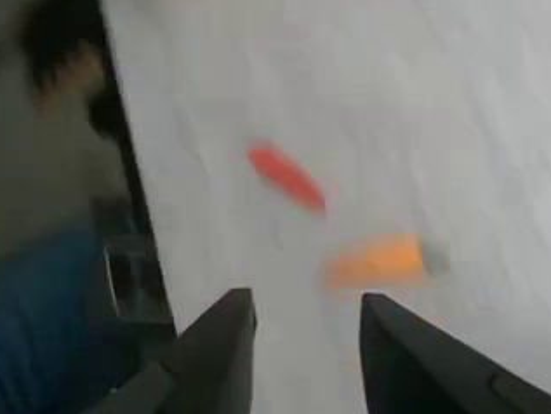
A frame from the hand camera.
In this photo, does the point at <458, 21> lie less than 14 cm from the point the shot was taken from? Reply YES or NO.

NO

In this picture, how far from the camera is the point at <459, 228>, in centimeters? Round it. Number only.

26

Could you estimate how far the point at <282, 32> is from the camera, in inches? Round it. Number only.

13

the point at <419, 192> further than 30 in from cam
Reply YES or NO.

NO

